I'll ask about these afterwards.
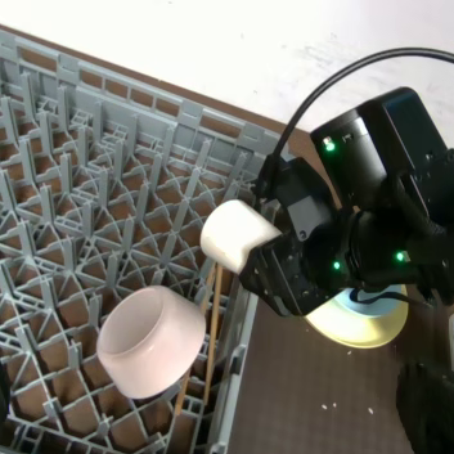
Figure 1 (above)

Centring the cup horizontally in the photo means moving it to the right.
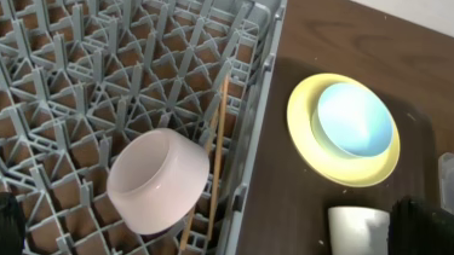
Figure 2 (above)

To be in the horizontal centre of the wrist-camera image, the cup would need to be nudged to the left.
